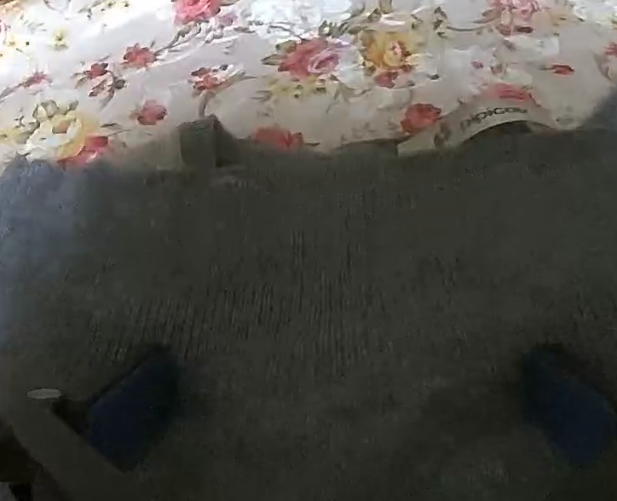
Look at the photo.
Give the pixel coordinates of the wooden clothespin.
There isn't a wooden clothespin in this view.
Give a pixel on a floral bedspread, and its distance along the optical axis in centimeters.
<37, 71>, 23.9 cm
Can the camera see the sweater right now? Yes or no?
yes
